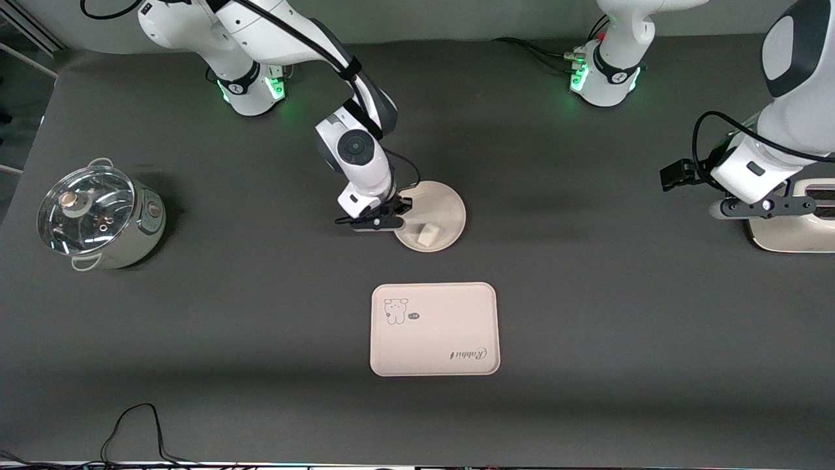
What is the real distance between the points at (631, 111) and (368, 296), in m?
0.904
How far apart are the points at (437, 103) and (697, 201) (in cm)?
74.6
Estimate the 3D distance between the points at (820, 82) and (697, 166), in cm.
21.0
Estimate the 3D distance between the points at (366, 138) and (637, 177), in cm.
78.3
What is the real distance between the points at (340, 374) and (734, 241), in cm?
102.7
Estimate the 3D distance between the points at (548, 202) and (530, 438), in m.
0.579
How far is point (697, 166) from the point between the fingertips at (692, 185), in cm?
11.0
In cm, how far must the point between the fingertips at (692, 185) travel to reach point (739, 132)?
19.3
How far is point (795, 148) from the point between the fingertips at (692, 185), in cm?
25.1
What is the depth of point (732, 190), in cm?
53.9
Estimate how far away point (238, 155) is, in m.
1.224
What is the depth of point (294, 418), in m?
0.972
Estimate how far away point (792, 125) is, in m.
0.467
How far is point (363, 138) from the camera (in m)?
0.761
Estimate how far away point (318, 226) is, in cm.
113.7
